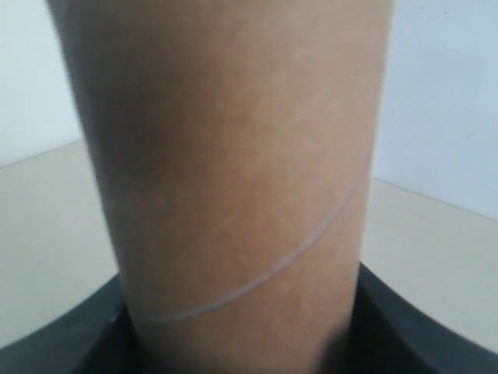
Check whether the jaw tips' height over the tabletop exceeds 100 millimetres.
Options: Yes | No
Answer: Yes
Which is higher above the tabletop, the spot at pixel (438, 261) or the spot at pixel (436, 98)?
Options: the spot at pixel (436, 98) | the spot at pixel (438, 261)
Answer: the spot at pixel (436, 98)
